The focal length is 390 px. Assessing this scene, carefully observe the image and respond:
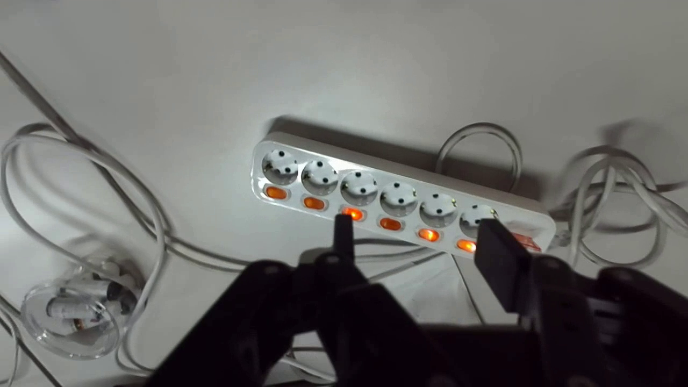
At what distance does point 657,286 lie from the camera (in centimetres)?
11.3

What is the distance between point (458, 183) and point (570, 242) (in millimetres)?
122

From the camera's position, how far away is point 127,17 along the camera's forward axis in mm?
390

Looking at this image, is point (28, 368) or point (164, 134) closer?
point (164, 134)

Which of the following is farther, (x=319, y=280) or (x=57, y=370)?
(x=57, y=370)

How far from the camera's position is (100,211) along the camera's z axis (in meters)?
0.492

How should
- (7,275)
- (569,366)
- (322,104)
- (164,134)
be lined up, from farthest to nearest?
(7,275)
(164,134)
(322,104)
(569,366)

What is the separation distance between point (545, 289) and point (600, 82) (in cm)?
36.8

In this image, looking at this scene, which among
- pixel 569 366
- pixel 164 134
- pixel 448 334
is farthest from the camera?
pixel 164 134

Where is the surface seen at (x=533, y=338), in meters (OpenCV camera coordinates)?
(0.044, 0.034, 0.092)

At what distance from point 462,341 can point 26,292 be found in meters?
0.676

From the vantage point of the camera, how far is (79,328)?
19.71 inches

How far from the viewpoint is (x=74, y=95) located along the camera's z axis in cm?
42.8

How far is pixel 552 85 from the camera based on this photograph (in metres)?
0.388

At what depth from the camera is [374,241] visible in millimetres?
482

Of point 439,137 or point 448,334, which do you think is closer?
point 448,334

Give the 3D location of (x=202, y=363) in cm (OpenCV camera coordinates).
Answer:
(-3.0, 3.4, 8.1)

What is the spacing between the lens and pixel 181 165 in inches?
17.99

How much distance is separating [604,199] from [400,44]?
0.270 metres

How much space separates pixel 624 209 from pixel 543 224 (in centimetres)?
12.7

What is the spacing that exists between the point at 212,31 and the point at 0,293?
0.498 m

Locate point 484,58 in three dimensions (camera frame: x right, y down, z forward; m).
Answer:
(0.134, -0.132, 0.382)

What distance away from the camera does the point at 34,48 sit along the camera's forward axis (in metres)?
0.408
